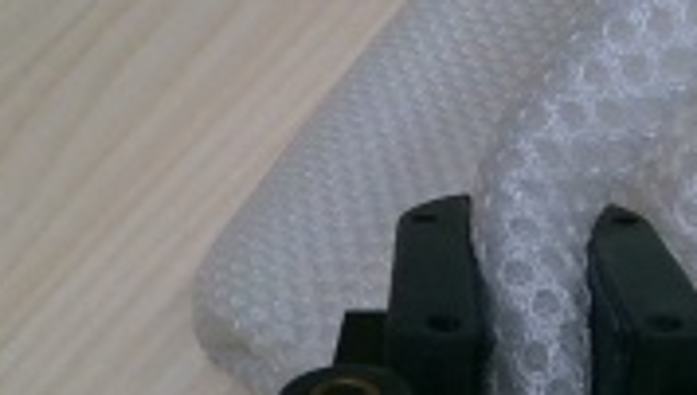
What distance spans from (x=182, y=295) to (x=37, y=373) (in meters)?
0.037

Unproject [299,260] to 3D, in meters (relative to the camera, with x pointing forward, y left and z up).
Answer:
(0.188, 0.010, -0.014)

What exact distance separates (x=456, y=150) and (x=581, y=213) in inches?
3.74

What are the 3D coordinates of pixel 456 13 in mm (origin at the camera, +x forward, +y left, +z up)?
(215, -28, 46)

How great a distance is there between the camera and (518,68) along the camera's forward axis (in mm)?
197

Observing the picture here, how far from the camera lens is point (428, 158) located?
19.3 centimetres

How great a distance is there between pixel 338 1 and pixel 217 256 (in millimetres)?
79

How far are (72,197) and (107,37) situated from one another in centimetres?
4.7

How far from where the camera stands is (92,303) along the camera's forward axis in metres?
0.207

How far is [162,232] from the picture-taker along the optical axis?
0.696 feet

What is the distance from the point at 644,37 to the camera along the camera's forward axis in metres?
0.096

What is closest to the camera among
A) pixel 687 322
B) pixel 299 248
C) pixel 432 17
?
pixel 687 322

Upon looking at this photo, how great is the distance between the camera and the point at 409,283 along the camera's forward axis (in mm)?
89

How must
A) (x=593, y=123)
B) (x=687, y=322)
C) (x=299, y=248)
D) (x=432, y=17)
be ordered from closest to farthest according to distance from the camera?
(x=687, y=322), (x=593, y=123), (x=299, y=248), (x=432, y=17)

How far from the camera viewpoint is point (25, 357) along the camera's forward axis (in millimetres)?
203

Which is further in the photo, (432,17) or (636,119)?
(432,17)

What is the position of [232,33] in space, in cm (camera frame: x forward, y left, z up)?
(23.4, 2.9, 4.3)

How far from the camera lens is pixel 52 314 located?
0.679ft

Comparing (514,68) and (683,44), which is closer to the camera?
(683,44)

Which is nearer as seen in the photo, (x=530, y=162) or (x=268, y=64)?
(x=530, y=162)

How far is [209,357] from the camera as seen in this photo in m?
0.197

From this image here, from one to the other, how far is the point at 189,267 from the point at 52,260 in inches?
1.32

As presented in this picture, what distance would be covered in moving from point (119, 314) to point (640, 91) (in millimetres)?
145
